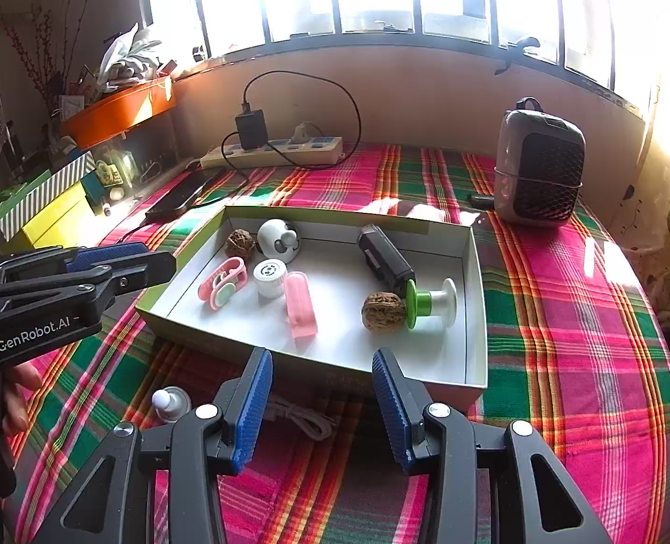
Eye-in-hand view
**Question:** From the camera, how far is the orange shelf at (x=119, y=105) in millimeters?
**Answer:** Estimated at 340 millimeters.

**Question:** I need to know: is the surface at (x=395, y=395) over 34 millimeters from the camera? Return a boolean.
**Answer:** true

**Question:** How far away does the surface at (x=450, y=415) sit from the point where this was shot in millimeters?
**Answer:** 72 millimeters.

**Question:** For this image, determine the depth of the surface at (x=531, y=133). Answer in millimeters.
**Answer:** Maybe 214 millimeters.

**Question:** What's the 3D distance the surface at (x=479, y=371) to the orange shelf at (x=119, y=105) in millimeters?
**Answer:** 615 millimeters or so.

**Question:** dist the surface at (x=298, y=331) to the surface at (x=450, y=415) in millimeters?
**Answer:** I'd say 126 millimeters.

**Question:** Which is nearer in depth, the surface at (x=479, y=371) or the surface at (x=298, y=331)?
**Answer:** The surface at (x=479, y=371), I think.

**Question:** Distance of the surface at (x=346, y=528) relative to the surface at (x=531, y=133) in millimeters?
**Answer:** Somewhere around 347 millimeters.

